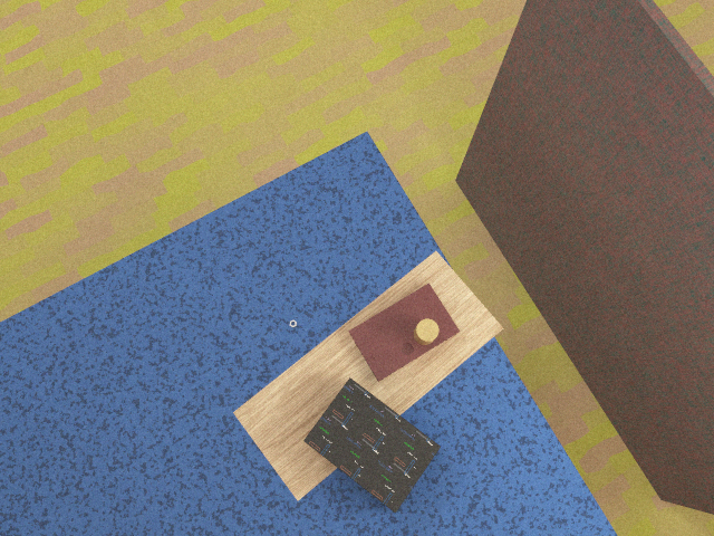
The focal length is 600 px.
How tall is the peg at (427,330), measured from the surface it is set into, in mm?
60 mm
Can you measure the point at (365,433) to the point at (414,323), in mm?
231 mm
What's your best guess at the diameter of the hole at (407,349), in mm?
22 mm
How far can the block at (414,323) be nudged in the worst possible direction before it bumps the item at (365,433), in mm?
28 mm
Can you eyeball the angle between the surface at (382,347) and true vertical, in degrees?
90°
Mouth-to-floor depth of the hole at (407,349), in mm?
9 mm
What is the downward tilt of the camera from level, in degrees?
76°
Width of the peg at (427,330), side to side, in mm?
41 mm
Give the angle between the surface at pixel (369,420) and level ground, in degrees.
0°
